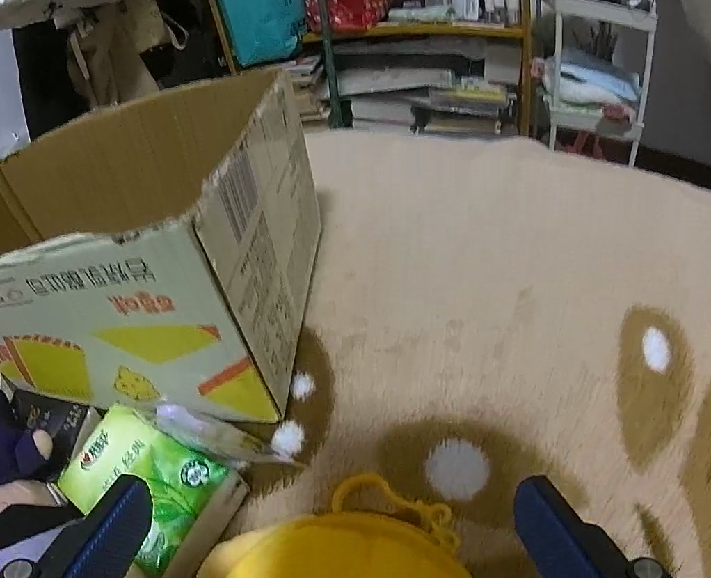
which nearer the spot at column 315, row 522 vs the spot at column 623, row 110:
spot at column 315, row 522
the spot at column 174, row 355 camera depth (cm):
15
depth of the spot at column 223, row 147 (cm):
24
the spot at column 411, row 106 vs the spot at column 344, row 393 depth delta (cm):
76
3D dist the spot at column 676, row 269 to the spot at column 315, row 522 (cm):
27
